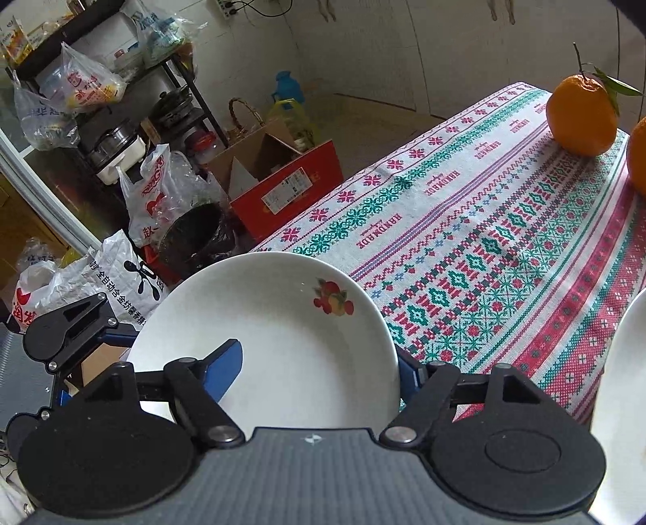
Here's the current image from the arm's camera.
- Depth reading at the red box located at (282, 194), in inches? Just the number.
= 29.4
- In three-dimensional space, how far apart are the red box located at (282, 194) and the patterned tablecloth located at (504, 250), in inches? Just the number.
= 25.3
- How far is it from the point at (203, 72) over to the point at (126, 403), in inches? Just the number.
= 66.6
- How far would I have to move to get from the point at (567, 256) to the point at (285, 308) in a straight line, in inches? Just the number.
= 7.6
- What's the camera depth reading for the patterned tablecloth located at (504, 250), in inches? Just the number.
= 6.7
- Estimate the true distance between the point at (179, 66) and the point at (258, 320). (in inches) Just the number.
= 49.4
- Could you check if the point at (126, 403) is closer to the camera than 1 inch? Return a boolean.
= False
